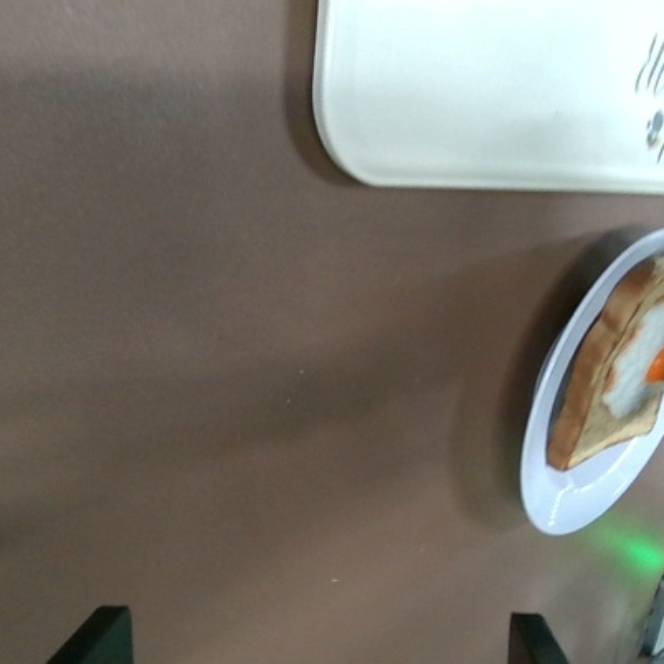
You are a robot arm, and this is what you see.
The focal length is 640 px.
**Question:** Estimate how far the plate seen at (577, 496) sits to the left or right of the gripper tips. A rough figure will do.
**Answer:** For the plate seen at (577, 496): 16 centimeters to the right.

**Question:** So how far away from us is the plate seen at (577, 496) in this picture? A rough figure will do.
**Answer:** Close to 46 centimeters.

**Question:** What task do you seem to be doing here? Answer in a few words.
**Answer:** Possibly handling food or tableware; it's unclear.

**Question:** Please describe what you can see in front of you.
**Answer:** I see a plain brown surface with a white, round-cornered tray partly in view at the top right. Below it, at the right edge, is a pale plate holding a slice of bread with what looks like a fried egg on top. The dark tips of my gripper show at the bottom, and there is a green glow near the lower right.

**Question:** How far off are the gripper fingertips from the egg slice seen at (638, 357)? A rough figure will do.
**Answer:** The fingertips are 30 centimeters from the egg slice seen at (638, 357).

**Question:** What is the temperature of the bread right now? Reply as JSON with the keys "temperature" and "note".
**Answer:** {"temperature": null, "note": "I can't tell how warm the bread is from a photo."}

